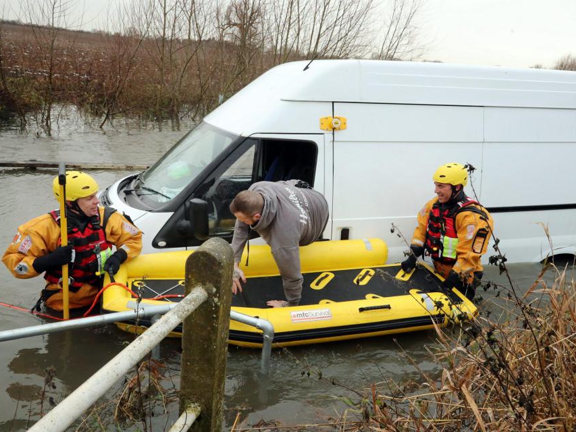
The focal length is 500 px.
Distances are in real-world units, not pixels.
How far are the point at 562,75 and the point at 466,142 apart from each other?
4.60 feet

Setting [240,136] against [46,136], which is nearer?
[240,136]

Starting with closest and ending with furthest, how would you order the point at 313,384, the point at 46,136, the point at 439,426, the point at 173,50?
the point at 439,426
the point at 313,384
the point at 46,136
the point at 173,50

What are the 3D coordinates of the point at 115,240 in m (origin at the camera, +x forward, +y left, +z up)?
(4.59, 1.57, -0.22)

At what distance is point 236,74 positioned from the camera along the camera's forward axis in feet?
57.8

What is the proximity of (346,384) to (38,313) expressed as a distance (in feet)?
9.30

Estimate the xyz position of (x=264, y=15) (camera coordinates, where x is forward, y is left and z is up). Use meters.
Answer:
(16.97, 0.80, 6.81)

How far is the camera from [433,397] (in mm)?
2945

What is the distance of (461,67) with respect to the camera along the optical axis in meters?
5.29

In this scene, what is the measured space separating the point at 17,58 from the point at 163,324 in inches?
687

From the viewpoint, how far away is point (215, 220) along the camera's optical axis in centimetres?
489

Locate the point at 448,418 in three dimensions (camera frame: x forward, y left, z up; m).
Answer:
(2.68, -0.87, -1.09)

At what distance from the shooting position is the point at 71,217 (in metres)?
4.48

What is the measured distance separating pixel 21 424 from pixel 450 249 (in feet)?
13.2

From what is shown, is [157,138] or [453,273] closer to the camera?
[453,273]

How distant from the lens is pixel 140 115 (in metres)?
17.8

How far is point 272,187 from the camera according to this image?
14.7 ft

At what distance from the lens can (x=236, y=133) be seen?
16.1 ft

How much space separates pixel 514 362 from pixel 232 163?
119 inches

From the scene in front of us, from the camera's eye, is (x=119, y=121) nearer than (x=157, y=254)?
No

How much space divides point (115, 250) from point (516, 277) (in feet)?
14.9

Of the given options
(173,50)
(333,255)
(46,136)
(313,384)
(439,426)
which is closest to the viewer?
(439,426)

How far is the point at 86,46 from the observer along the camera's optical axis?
18970 millimetres
